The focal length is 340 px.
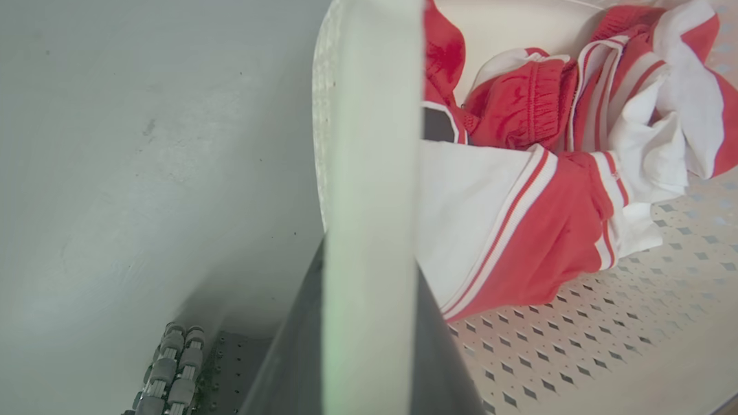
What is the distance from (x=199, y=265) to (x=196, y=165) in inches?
4.67

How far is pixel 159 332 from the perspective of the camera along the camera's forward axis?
1.328ft

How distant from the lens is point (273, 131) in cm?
38.0

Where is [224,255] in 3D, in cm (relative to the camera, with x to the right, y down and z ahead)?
(-17.2, 5.7, 40.2)

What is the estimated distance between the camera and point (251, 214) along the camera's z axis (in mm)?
398

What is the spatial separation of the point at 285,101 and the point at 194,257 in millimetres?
209

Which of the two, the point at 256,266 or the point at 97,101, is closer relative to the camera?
the point at 97,101

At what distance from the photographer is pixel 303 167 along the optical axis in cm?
40.2

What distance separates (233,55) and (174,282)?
10.40 inches

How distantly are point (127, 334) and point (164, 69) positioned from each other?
1.002 ft

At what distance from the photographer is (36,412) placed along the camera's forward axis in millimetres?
389

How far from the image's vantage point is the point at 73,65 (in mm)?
315

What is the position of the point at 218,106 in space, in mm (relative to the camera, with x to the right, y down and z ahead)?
(-162, -109, 358)

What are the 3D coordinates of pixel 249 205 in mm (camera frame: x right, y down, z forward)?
(-139, -2, 395)

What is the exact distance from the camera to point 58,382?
387 mm

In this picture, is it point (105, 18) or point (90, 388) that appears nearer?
point (105, 18)

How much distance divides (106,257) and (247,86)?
9.57 inches

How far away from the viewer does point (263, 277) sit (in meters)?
0.424

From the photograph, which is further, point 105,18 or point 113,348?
point 113,348

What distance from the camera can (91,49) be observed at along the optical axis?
1.039ft

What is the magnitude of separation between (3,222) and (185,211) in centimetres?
17.6
